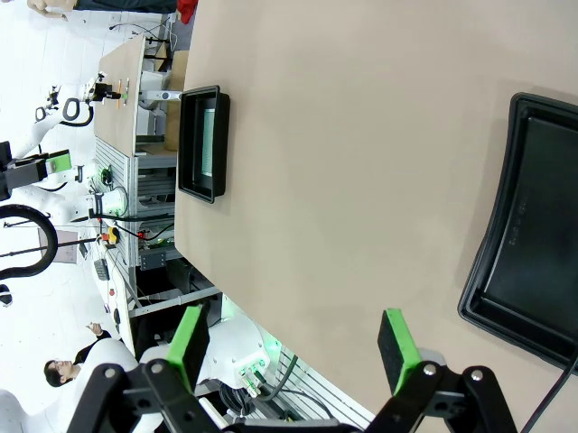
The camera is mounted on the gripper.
The point at (353, 81) sits 13 inches from the camera.
The scene depth at the point at (423, 163) is 11 inches.
In the depth comparison of the point at (568, 239) and the point at (414, 407), the closer one is the point at (414, 407).
Of the point at (57, 27) and the point at (57, 357), the more distant from the viewpoint is the point at (57, 357).
Measured from the camera, the point at (188, 13) is 92 inches away.
